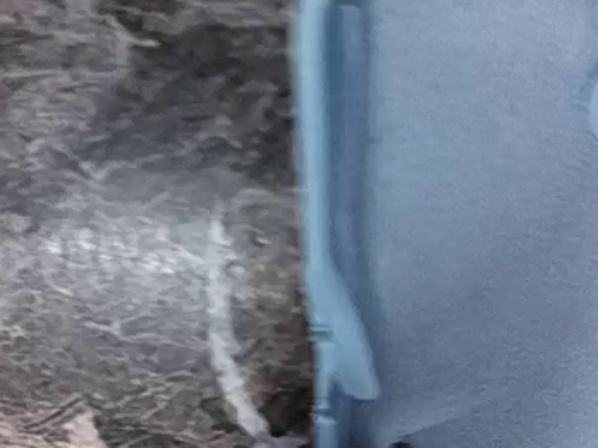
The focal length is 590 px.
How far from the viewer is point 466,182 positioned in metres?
0.080

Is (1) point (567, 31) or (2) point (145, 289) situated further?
(2) point (145, 289)

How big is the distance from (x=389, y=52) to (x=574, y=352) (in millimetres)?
55

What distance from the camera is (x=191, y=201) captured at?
0.294 ft

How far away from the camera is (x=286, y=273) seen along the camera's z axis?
9.1cm

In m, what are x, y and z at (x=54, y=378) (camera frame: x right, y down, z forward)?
(-0.049, 0.031, 0.109)

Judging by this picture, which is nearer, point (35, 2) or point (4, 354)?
point (35, 2)

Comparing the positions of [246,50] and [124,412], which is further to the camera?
[124,412]

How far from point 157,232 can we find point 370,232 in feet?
0.111

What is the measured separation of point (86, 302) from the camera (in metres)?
0.100

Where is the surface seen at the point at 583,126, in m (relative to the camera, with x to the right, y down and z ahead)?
(0.040, -0.013, 0.074)

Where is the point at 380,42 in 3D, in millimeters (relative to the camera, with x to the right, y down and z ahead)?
(11, -24, 76)

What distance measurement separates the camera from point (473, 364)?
0.089 m

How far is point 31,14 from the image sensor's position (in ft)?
0.276

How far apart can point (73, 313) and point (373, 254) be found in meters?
0.056

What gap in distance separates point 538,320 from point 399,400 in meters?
0.026

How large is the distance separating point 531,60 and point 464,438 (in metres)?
0.063

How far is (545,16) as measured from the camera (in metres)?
0.070

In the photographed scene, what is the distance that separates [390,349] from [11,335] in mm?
74

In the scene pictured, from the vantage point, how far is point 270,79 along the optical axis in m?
0.081

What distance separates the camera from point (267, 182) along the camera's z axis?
86 mm
